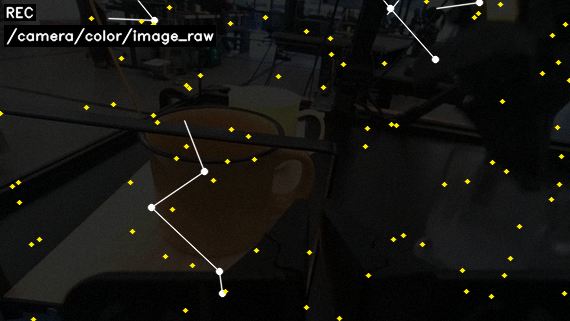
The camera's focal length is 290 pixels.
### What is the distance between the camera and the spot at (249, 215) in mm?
234mm

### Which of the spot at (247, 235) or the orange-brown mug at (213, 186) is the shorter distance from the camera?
the orange-brown mug at (213, 186)

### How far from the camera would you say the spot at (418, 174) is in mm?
506mm

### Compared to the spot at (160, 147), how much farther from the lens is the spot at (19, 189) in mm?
126mm

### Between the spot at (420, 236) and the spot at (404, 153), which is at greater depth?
the spot at (404, 153)

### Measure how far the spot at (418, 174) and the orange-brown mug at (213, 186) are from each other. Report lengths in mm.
415mm

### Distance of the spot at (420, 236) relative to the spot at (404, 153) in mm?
245mm

